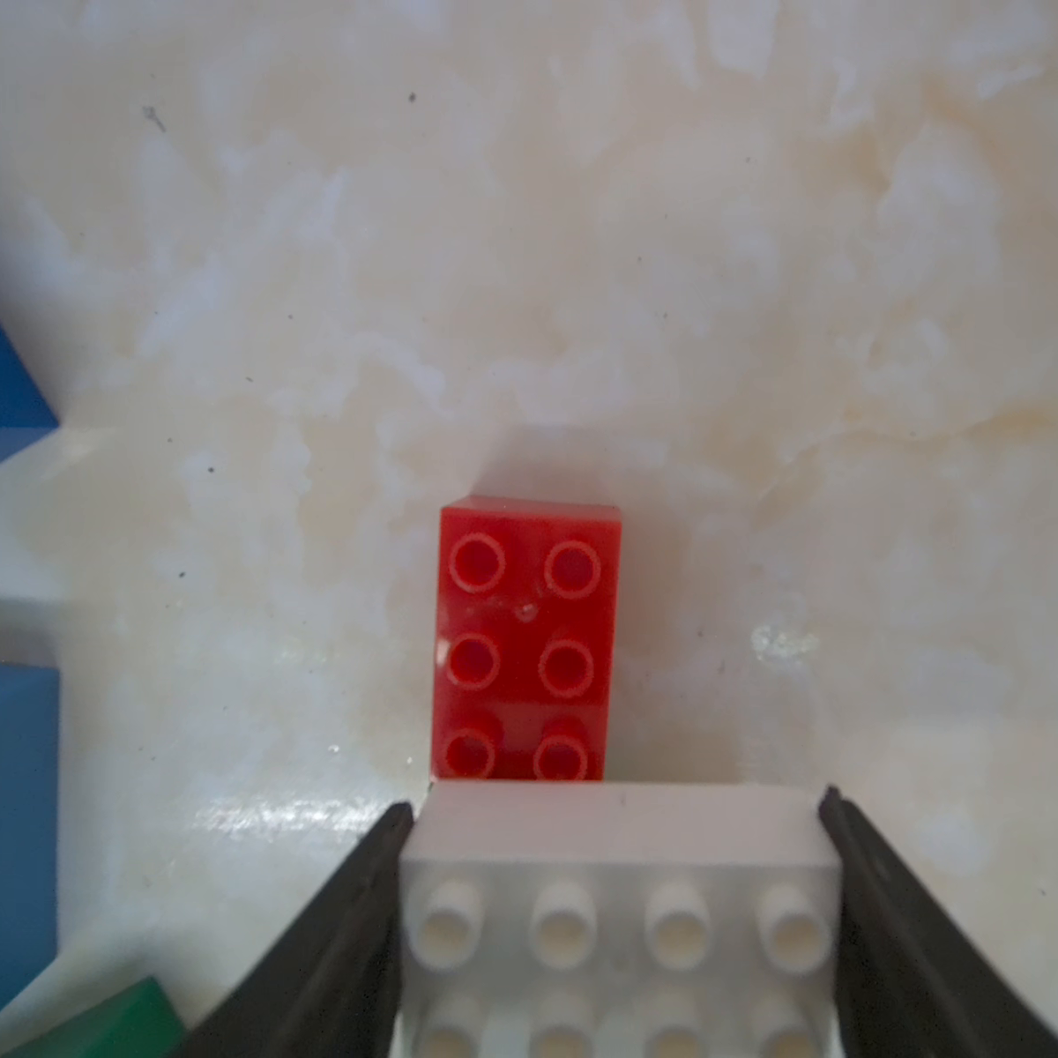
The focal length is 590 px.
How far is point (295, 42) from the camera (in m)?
0.114
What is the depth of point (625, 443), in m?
0.122
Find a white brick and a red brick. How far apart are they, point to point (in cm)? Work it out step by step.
White brick: pixel (618, 880), depth ≈ 7.4 cm
Red brick: pixel (527, 640), depth ≈ 10.2 cm
Gap across the image ≈ 2.7 cm
Depth gap = 10.2 − 7.4 = 2.8 cm
Total distance = √(gap across the image² + depth gap²) = √(2.7² + 2.8²) = 3.9 cm
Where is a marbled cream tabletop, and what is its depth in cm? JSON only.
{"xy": [982, 368], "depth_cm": 12.1}
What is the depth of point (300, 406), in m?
0.121
